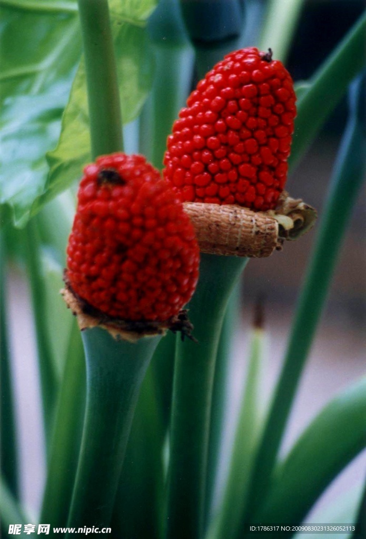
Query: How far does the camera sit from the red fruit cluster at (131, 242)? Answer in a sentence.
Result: The camera is separated from the red fruit cluster at (131, 242) by 32.6 centimetres.
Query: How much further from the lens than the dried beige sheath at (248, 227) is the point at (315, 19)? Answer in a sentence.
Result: The extra depth of the point at (315, 19) over the dried beige sheath at (248, 227) is 13.5 centimetres.
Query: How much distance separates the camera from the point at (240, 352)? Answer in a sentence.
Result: From the lens, the point at (240, 352) is about 52.0 centimetres away.
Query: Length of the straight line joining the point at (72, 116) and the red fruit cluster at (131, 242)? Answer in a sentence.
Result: Measured in 3D, the distance from the point at (72, 116) to the red fruit cluster at (131, 242) is 13.4 centimetres.
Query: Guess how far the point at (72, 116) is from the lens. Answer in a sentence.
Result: From the viewpoint of this photo, the point at (72, 116) is 43.5 centimetres away.
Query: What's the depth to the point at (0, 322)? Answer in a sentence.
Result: The depth of the point at (0, 322) is 49.3 centimetres.
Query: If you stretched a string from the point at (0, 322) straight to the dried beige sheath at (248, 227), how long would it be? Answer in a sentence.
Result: The point at (0, 322) and the dried beige sheath at (248, 227) sit about 20.0 centimetres from each other.
